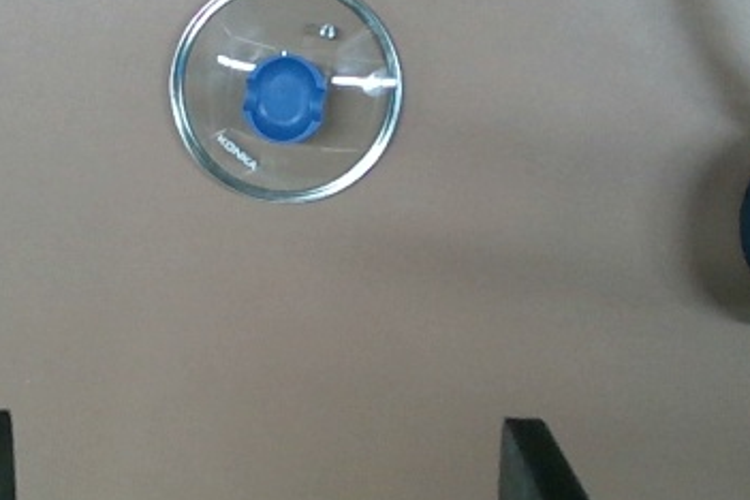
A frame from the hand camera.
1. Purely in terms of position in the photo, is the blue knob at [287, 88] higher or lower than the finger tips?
higher
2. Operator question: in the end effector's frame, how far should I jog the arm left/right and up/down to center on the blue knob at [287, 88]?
left: 1 cm; up: 7 cm
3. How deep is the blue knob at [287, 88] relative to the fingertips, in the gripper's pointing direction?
42 cm
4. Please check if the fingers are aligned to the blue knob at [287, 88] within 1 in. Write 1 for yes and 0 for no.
0
